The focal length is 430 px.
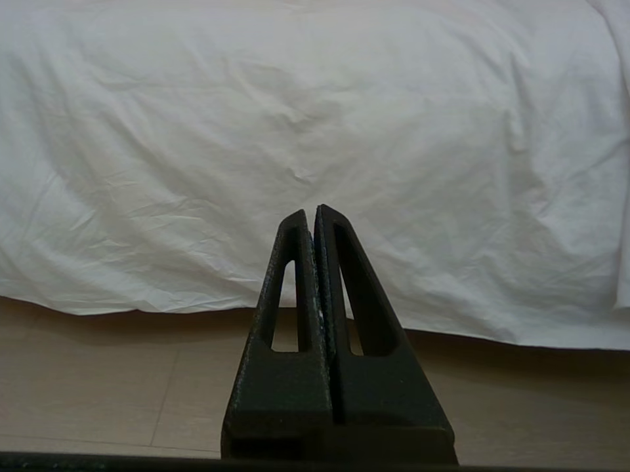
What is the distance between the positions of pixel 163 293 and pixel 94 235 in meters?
0.140

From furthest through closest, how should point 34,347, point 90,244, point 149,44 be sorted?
point 34,347 → point 90,244 → point 149,44

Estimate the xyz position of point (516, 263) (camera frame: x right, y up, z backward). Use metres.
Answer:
(0.285, -0.040, -0.641)

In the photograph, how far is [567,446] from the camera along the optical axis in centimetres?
74.6

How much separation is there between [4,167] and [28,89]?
0.115 meters

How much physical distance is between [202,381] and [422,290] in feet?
1.413

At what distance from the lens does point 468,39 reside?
1.893 ft

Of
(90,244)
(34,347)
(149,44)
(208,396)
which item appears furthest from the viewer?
(34,347)

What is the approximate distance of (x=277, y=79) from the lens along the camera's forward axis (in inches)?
22.00

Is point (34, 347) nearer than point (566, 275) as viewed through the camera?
No

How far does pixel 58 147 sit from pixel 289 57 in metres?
0.339

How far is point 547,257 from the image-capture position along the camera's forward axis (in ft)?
2.051

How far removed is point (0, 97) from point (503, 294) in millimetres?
769

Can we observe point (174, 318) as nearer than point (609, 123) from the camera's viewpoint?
No

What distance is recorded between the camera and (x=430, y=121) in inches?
22.36

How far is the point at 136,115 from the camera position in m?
0.556

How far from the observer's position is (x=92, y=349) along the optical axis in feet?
2.677

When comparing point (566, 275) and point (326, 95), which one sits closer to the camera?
point (326, 95)

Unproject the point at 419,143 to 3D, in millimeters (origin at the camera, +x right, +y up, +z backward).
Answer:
(134, 119, -572)

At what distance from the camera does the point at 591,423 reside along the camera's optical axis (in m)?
0.776

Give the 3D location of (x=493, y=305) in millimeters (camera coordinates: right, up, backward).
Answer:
(267, -104, -673)

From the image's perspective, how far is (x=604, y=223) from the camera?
0.594 metres

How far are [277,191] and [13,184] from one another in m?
0.376
